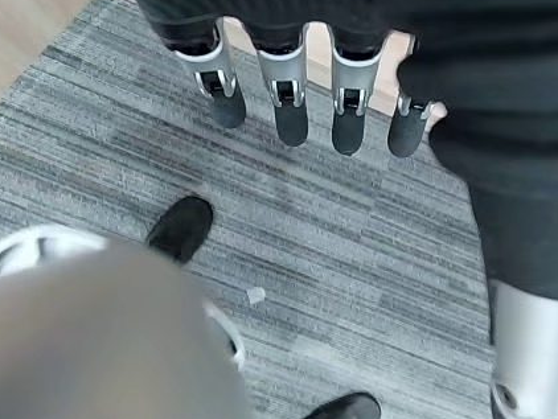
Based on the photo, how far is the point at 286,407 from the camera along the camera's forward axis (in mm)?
558

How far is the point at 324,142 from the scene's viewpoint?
59.9 cm

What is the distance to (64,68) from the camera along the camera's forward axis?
598 millimetres

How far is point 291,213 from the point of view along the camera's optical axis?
58.5cm

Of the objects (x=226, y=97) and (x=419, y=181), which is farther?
(x=419, y=181)

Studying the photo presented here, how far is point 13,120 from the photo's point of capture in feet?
1.93

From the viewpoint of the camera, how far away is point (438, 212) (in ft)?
1.93

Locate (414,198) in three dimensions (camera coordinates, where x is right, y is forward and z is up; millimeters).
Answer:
(197, 589, 15)

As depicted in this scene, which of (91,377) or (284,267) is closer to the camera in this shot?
(91,377)

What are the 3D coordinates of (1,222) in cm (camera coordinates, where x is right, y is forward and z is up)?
(-35.5, 57.3, -2.0)

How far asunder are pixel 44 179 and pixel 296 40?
21.17 inches

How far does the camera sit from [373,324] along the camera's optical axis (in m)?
0.57

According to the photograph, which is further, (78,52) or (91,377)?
(78,52)

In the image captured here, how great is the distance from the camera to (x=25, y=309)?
15.4cm

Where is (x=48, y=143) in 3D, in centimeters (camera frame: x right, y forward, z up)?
(-29.9, 58.6, 8.4)

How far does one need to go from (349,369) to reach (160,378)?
18.38 inches

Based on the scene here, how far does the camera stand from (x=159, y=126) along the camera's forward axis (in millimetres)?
592

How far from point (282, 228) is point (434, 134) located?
1.711ft

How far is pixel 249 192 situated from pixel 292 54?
0.44 metres

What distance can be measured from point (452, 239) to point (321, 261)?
195 mm

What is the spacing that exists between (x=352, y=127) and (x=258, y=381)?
0.47 metres
